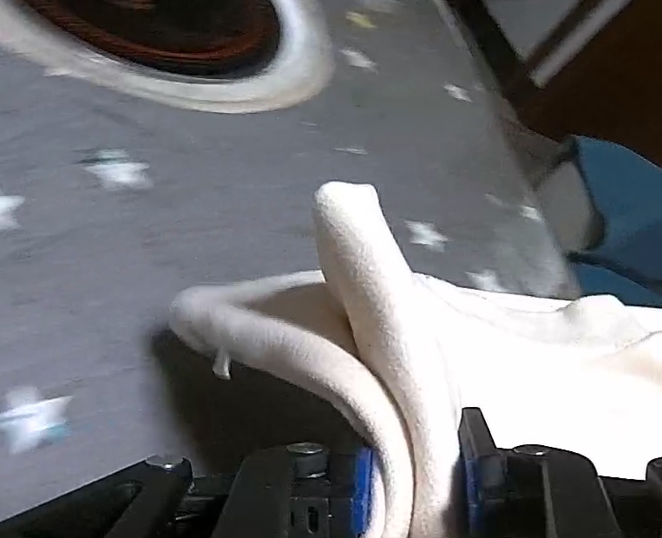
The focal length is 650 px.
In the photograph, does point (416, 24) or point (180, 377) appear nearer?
point (180, 377)

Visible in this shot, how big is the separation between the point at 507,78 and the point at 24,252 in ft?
8.839

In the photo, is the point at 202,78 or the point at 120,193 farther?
the point at 202,78

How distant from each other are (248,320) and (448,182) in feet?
0.988

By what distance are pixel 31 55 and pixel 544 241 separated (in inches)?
14.85

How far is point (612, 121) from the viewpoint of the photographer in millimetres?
2377

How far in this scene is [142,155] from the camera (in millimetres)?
295

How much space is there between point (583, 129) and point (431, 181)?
2.310 m

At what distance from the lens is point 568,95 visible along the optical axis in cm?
238.2

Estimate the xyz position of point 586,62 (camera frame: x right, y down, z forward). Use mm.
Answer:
(975, -812, 2280)

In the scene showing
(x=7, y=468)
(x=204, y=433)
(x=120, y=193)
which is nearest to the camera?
(x=7, y=468)

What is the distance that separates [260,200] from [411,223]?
10.6cm

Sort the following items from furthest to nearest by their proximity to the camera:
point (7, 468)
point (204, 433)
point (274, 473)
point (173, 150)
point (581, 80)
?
1. point (581, 80)
2. point (173, 150)
3. point (204, 433)
4. point (7, 468)
5. point (274, 473)

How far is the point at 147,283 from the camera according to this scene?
0.255 m

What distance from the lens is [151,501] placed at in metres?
0.087

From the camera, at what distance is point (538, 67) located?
2.505m

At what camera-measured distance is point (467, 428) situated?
135 mm

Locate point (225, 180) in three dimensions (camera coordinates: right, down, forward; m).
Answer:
(-0.054, -0.044, 0.319)

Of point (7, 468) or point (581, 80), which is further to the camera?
point (581, 80)

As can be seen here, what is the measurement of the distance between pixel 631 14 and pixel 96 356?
2.463 m

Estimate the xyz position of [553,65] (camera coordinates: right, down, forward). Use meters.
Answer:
(0.895, -0.841, 2.445)

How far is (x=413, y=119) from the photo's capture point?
1.553 feet

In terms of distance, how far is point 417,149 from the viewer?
1.468 ft
